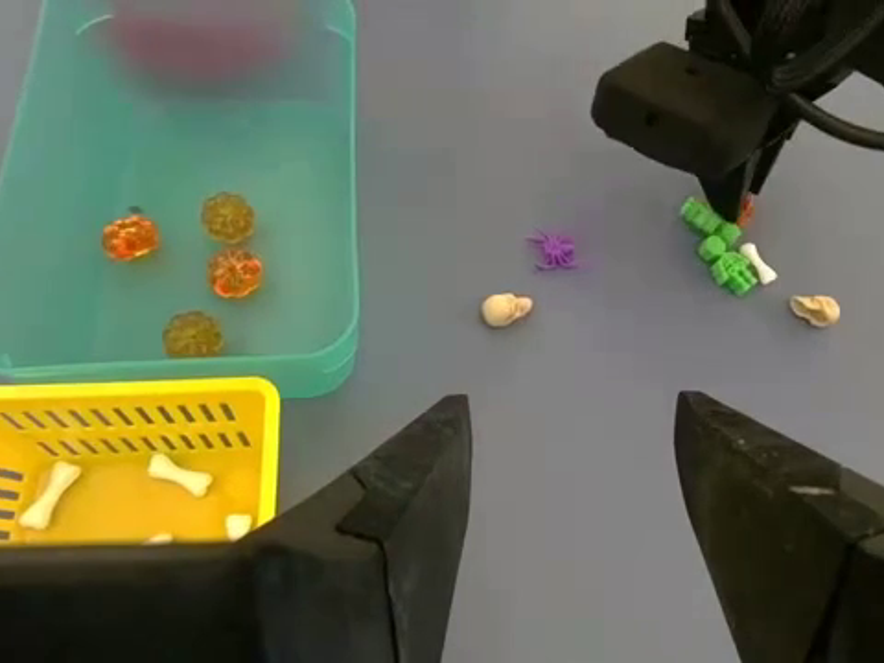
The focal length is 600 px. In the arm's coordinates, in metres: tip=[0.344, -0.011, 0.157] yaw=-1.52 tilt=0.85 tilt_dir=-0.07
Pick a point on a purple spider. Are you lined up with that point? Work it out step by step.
Purple spider: pixel (555, 249)
Where the gripper would land, going straight down: (483, 552)
Offset right in the image ≈ 0.032 m
Offset up in the image ≈ 0.148 m
Image right, in the arm's axes = (cos(yaw), sin(yaw)) = (cos(-1.52), sin(-1.52)) = (0.051, -0.999)
Image up, in the arm's axes = (-sin(yaw), cos(yaw)) = (0.999, 0.051)
Move = offset right × image right + offset up × image up = 0.032 × (0.051, -0.999) + 0.148 × (0.999, 0.051) = (0.149, -0.024) m
Target = tip + move = (0.344, -0.011) + (0.149, -0.024) = (0.493, -0.035) m
Distance to move = √(0.149² + (-0.024)²) = 0.151 m
Lined up (within 0.02 m)? 0.151 ≥ 0.02, so no
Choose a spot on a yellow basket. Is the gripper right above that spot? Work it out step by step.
Yellow basket: pixel (102, 468)
Where the gripper would land, going straight down: (483, 552)
Offset right in the image ≈ -0.155 m
Offset up in the image ≈ 0.027 m
Image right, in the arm's axes = (cos(yaw), sin(yaw)) = (cos(-1.52), sin(-1.52)) = (0.051, -0.999)
Image up, in the arm's axes = (-sin(yaw), cos(yaw)) = (0.999, 0.051)
Move = offset right × image right + offset up × image up = -0.155 × (0.051, -0.999) + 0.027 × (0.999, 0.051) = (0.019, 0.156) m
Target = tip + move = (0.344, -0.011) + (0.019, 0.156) = (0.363, 0.145) m
Distance to move = √(0.019² + 0.156²) = 0.157 m
Lined up (within 0.02 m)? 0.157 ≥ 0.02, so no
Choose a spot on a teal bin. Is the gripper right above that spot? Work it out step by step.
Teal bin: pixel (168, 203)
Where the gripper would land, going straight down: (483, 552)
Offset right in the image ≈ -0.162 m
Offset up in the image ≈ 0.158 m
Image right, in the arm's axes = (cos(yaw), sin(yaw)) = (cos(-1.52), sin(-1.52)) = (0.051, -0.999)
Image up, in the arm's axes = (-sin(yaw), cos(yaw)) = (0.999, 0.051)
Move = offset right × image right + offset up × image up = -0.162 × (0.051, -0.999) + 0.158 × (0.999, 0.051) = (0.150, 0.170) m
Target = tip + move = (0.344, -0.011) + (0.150, 0.170) = (0.494, 0.159) m
Distance to move = √(0.150² + 0.170²) = 0.227 m
Lined up (within 0.02 m)? 0.227 ≥ 0.02, so no
